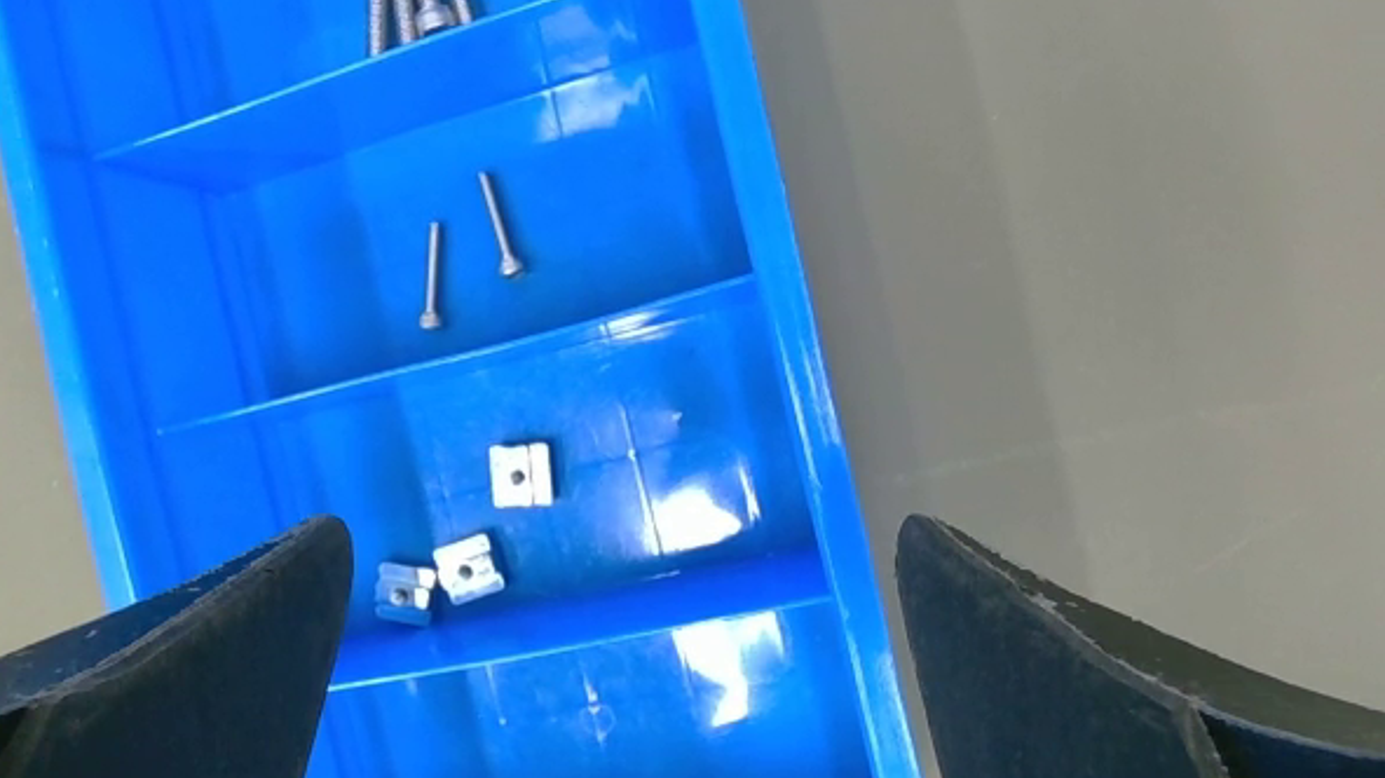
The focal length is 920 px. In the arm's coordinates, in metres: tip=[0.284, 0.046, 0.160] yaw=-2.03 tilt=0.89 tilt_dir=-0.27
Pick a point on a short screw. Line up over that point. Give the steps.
Short screw: pixel (434, 242)
Where the gripper would land: (729, 469)
Error right in the picture: about -0.097 m
Error up in the picture: about 0.072 m
Picture right, in the arm's axes = (cos(yaw), sin(yaw)) = (cos(-2.03), sin(-2.03)) = (-0.443, -0.896)
Picture up, in the arm's axes = (-sin(yaw), cos(yaw)) = (0.896, -0.443)
Move = error right * picture right + error up * picture up = -0.097 * (-0.443, -0.896) + 0.072 * (0.896, -0.443) = (0.107, 0.055) m
Target = tip + move = (0.284, 0.046) + (0.107, 0.055) = (0.391, 0.101) m
Length of the move = sqrt(0.107^2 + 0.055^2) = 0.120 m
Lined up already (within 0.02 m)? 0.120 >= 0.02, so no
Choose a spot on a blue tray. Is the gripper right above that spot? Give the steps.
Blue tray: pixel (640, 753)
Where the gripper would land: (729, 469)
Error right in the picture: about -0.029 m
Error up in the picture: about -0.095 m
Picture right, in the arm's axes = (cos(yaw), sin(yaw)) = (cos(-2.03), sin(-2.03)) = (-0.443, -0.896)
Picture up, in the arm's axes = (-sin(yaw), cos(yaw)) = (0.896, -0.443)
Move = error right * picture right + error up * picture up = -0.029 * (-0.443, -0.896) + (-0.095) * (0.896, -0.443) = (-0.072, 0.068) m
Target = tip + move = (0.284, 0.046) + (-0.072, 0.068) = (0.212, 0.114) m
Length of the move = sqrt((-0.072)^2 + 0.068^2) = 0.099 m
Lined up (within 0.02 m)? 0.099 >= 0.02, so no
